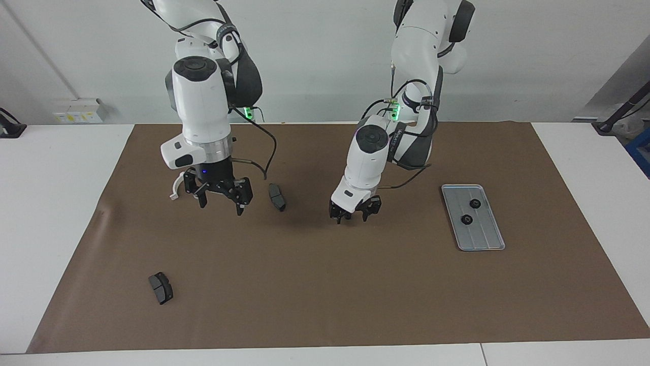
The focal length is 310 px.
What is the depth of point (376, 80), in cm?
184.8
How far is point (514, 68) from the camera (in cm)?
182.1
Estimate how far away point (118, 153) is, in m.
1.133
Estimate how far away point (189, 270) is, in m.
0.885
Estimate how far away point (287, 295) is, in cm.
85.0
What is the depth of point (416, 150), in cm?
70.0
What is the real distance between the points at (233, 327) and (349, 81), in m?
1.477
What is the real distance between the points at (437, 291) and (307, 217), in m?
0.433
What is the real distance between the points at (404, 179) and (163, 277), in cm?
81.5
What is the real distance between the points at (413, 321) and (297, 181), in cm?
55.5
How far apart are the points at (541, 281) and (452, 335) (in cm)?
32.4
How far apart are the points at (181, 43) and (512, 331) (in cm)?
134.0
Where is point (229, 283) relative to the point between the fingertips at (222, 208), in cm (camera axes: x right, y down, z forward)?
-1.9, 21.8, 12.2
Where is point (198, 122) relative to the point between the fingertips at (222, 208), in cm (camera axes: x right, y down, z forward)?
2.5, -16.6, -19.9
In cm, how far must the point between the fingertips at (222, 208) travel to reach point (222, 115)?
26.5
